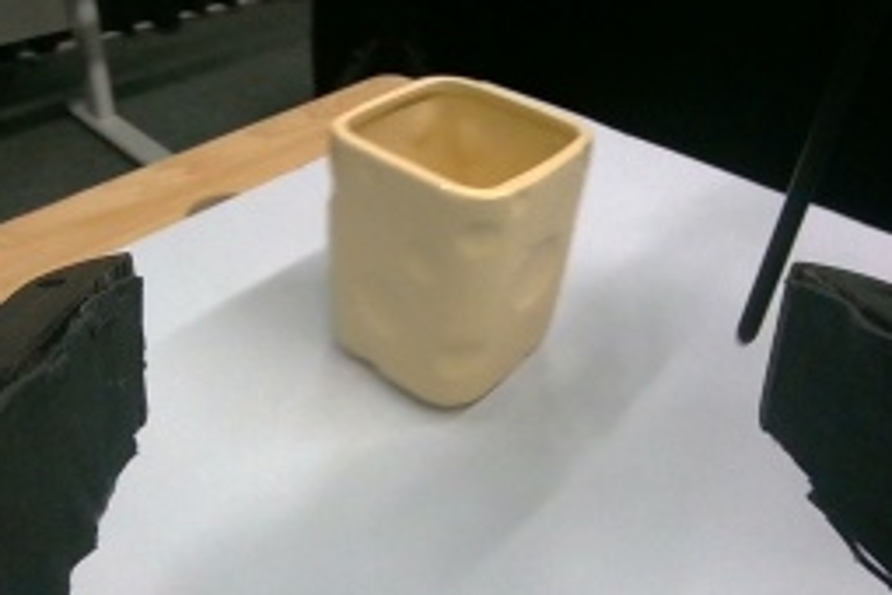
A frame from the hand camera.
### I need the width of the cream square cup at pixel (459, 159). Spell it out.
ten centimetres

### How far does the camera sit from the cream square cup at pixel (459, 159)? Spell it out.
thirty-five centimetres

